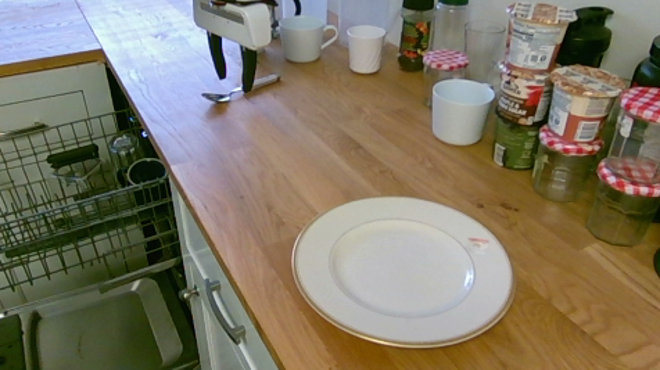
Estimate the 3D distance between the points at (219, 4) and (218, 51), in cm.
12.0
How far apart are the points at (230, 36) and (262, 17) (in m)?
0.087
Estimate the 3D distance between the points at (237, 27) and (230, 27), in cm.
2.3
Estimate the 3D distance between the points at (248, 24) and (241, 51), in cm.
8.0
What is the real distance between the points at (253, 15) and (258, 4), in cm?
2.5
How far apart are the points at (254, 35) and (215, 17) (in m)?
0.119
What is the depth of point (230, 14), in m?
0.941
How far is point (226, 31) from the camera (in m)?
0.967
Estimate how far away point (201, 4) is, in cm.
100.4
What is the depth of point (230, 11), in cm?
93.7
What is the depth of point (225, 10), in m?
0.949
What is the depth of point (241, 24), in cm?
92.1
